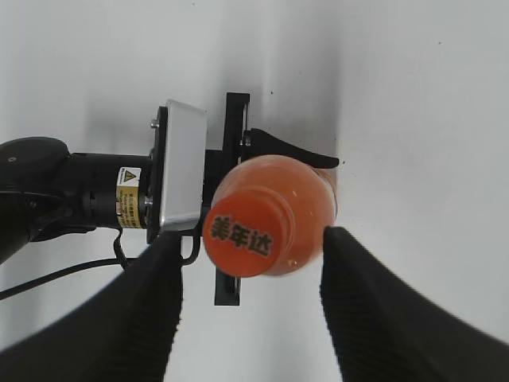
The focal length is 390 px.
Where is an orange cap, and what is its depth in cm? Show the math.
Position in the image: (244, 227)
Endpoints: (203, 233), (288, 233)
Span in pixels = 288 - 203 = 85 px
Actual span ≈ 2.9 cm
Distance = focal length × actual span / span in pixels = 390 × 2.9 / 85 = 13.3 cm
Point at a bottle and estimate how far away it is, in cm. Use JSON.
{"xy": [274, 204], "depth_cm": 13.2}
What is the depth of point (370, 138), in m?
0.347
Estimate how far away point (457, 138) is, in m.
0.331
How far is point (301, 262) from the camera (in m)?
0.161
